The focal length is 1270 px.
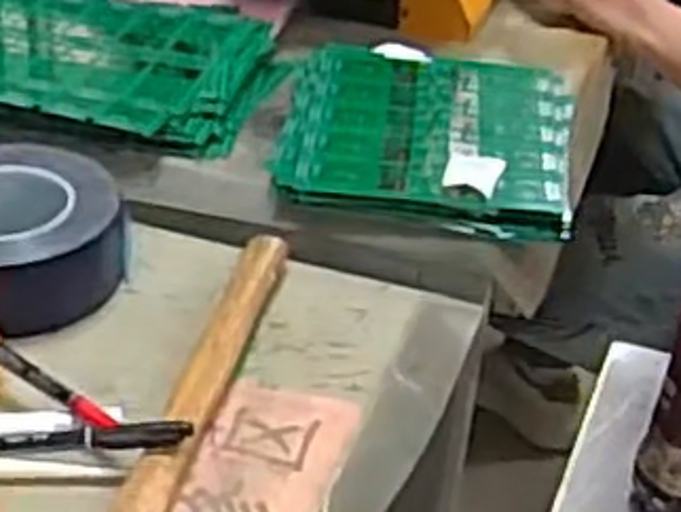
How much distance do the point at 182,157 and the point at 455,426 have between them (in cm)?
30.0

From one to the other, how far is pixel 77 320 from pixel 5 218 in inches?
2.89

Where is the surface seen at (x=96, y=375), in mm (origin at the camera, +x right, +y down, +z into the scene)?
(-134, 65, 685)

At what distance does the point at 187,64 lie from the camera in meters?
0.954

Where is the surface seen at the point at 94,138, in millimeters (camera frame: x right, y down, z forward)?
(-172, -82, 889)

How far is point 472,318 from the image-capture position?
2.415 ft

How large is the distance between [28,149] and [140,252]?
0.307 feet

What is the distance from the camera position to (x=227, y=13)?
1.048 meters

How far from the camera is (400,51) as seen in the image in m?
1.020

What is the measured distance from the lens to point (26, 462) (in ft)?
1.999

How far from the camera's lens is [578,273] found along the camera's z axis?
1304 mm

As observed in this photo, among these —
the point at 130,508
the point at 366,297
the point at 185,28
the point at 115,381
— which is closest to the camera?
the point at 130,508

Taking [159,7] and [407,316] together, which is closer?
[407,316]

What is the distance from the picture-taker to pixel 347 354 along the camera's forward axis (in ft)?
2.330

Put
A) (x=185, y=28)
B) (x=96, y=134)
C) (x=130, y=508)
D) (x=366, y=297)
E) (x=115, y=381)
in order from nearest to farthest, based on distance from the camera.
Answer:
(x=130, y=508), (x=115, y=381), (x=366, y=297), (x=96, y=134), (x=185, y=28)

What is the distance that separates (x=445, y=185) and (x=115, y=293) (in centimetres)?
22.9

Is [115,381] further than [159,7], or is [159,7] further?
[159,7]

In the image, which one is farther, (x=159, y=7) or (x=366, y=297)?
(x=159, y=7)

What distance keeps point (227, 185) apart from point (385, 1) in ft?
0.996

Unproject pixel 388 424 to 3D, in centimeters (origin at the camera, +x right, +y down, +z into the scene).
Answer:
(2.5, 8.8, 66.3)

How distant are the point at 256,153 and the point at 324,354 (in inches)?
9.60

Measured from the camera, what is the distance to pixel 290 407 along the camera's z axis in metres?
0.664

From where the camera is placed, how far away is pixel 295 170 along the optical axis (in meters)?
0.851
